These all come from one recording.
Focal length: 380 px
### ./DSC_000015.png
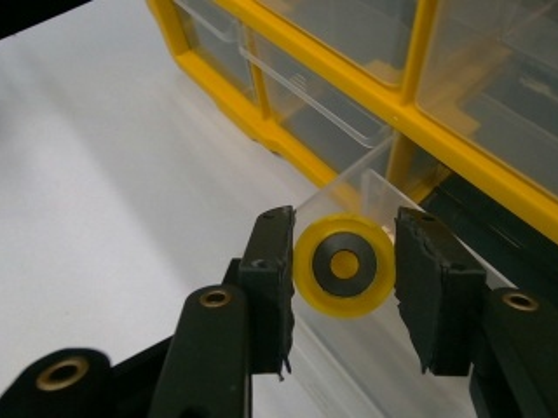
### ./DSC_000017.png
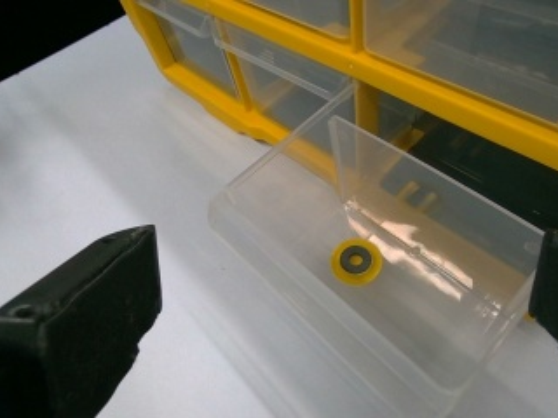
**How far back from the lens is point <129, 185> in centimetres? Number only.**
33.1

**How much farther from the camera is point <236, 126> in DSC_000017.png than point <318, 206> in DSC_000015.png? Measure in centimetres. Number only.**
16.9

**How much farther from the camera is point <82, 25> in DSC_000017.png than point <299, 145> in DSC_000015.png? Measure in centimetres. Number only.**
26.5

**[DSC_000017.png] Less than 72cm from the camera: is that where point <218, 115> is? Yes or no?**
yes

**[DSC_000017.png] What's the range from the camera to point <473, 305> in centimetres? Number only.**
21.2

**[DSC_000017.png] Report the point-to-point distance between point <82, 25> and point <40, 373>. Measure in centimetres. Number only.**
60.9

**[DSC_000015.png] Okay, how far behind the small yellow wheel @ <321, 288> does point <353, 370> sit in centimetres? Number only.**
12.7

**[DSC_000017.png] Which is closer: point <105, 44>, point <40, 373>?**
point <40, 373>

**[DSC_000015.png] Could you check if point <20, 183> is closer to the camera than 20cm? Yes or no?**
no

